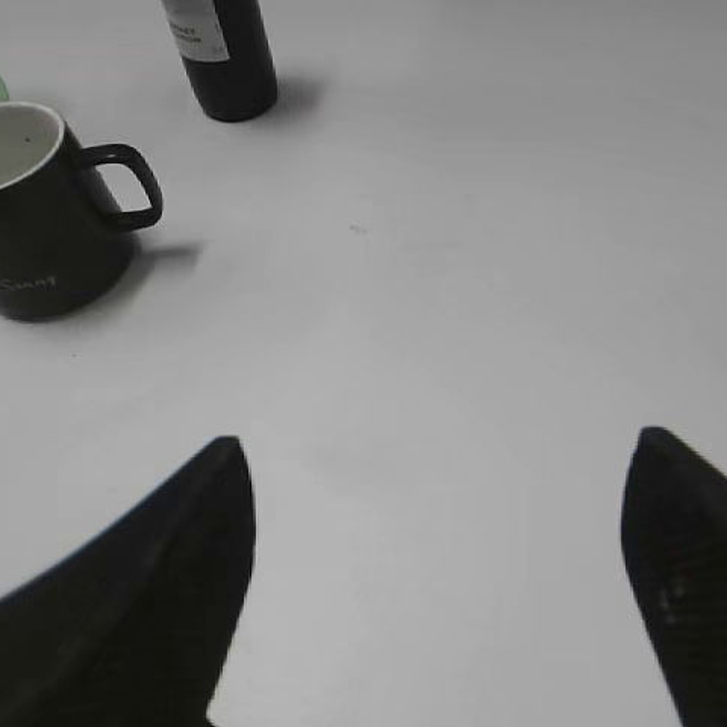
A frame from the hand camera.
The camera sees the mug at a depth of thirty-eight centimetres.
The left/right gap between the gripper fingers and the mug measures twenty centimetres to the left.
